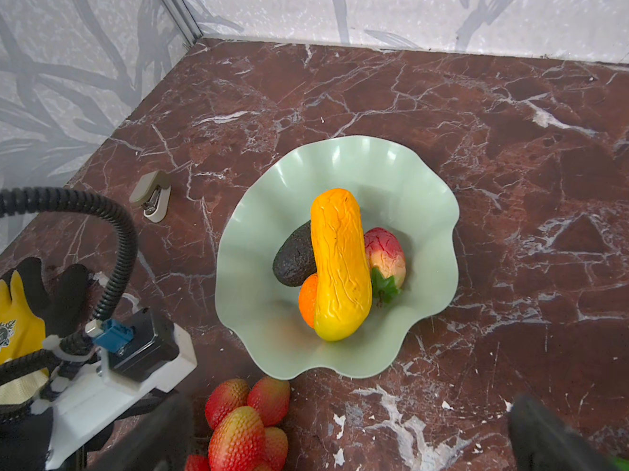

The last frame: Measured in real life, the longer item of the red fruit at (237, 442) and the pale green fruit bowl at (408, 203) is the pale green fruit bowl.
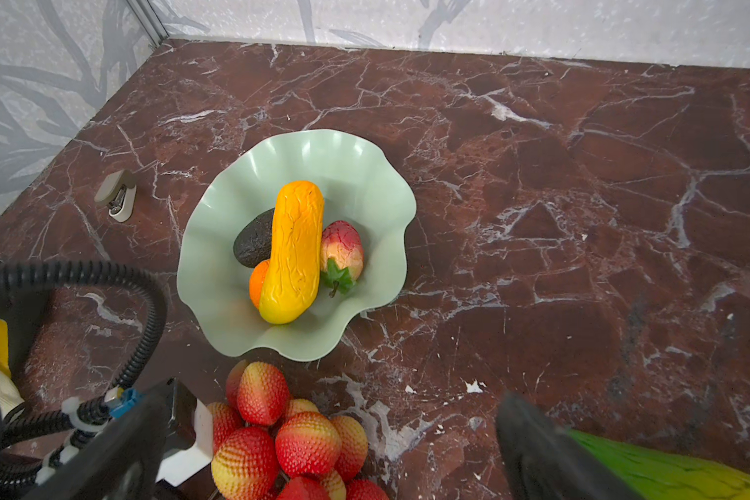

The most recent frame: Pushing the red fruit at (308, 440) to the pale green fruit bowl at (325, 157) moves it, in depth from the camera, farther
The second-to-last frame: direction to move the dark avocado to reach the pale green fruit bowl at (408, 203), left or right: right
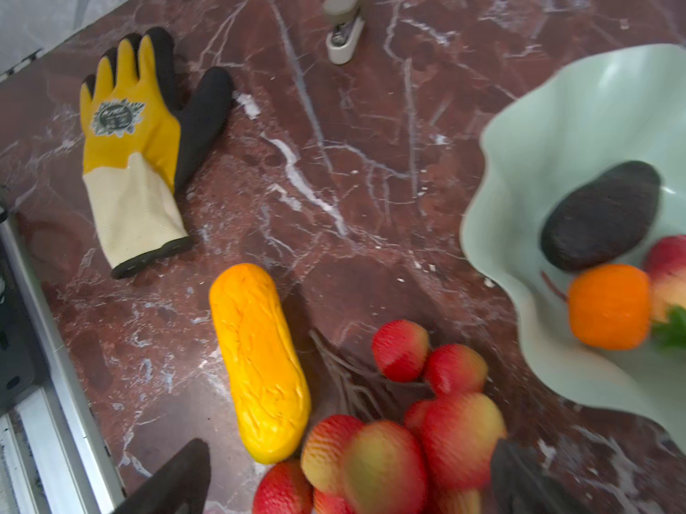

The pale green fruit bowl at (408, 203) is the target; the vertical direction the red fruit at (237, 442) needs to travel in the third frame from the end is up.
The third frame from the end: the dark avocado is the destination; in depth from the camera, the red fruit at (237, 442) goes farther
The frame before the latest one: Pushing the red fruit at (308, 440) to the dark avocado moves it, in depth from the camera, farther
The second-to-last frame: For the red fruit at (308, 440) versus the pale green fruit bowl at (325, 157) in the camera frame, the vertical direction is down.
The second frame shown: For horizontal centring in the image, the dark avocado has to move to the right.
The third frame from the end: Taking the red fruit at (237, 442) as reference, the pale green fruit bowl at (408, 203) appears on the right side in the photo.
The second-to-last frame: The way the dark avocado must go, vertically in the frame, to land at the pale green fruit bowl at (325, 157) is up.
